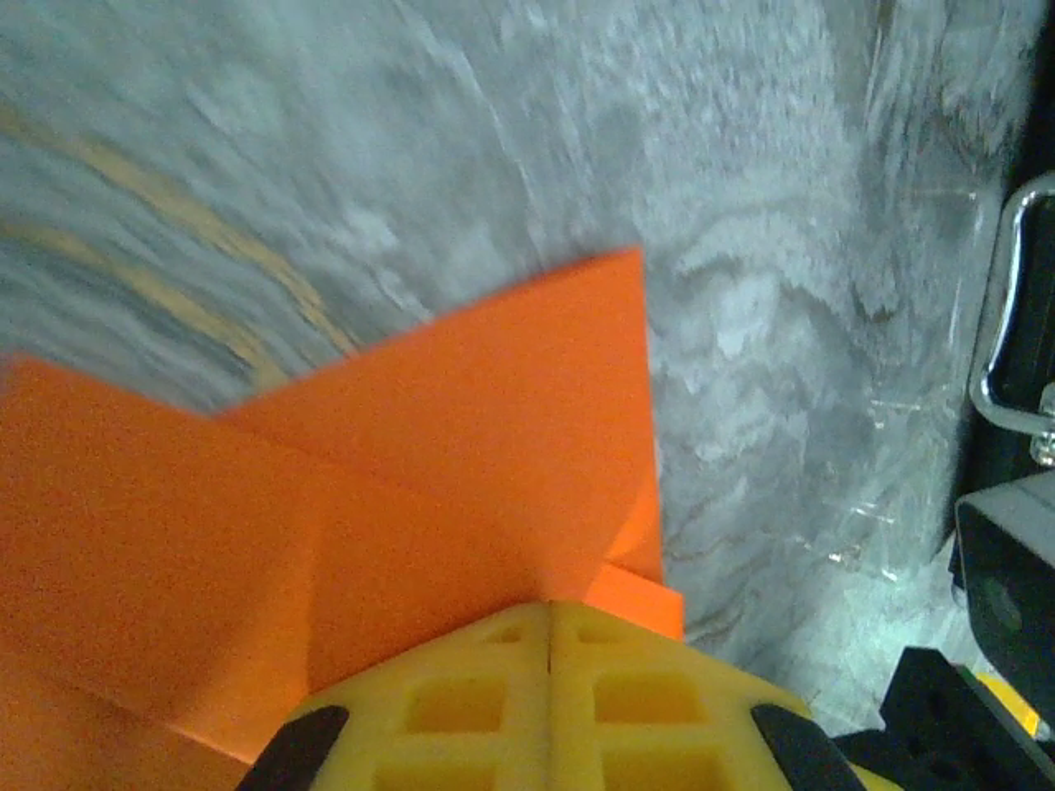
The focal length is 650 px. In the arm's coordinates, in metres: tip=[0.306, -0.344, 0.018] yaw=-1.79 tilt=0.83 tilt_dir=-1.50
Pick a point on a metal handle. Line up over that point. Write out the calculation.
Metal handle: at (1001, 295)
Spot straight below the gripper: (529, 631)
Gap right in the picture ≈ 0.271 m
Gap up in the picture ≈ 0.033 m
Picture right, in the arm's axes = (cos(yaw), sin(yaw)) = (cos(-1.79), sin(-1.79)) = (-0.217, -0.976)
Picture up, in the arm's axes = (-sin(yaw), cos(yaw)) = (0.976, -0.217)
Move = gap right × picture right + gap up × picture up = 0.271 × (-0.217, -0.976) + 0.033 × (0.976, -0.217) = (-0.027, -0.272) m
Goal = tip + move = (0.306, -0.344) + (-0.027, -0.272) = (0.279, -0.616) m
Length of the move = √((-0.027)² + (-0.272)²) = 0.273 m
Already lined up (within 0.02 m)? 0.273 ≥ 0.02, so no
